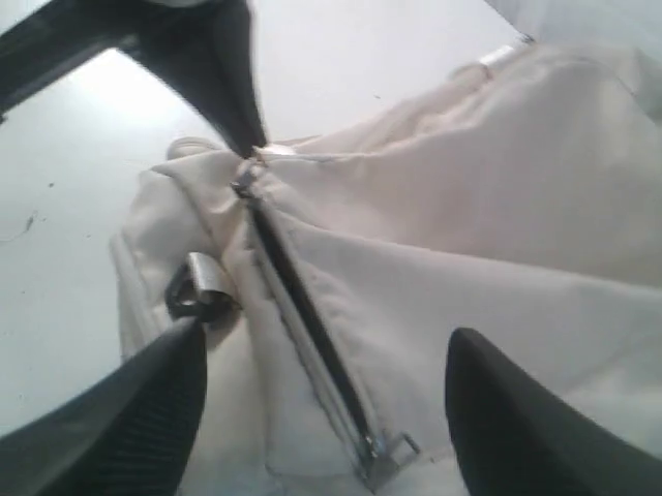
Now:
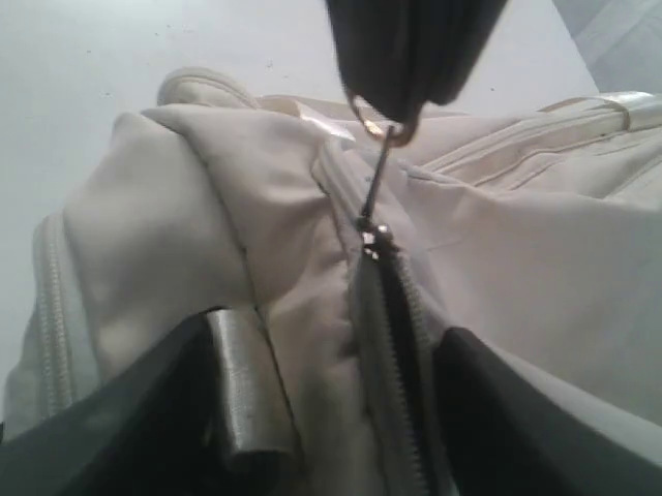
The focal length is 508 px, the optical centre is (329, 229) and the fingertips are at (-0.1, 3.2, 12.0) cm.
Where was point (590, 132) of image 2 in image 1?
[462, 91]
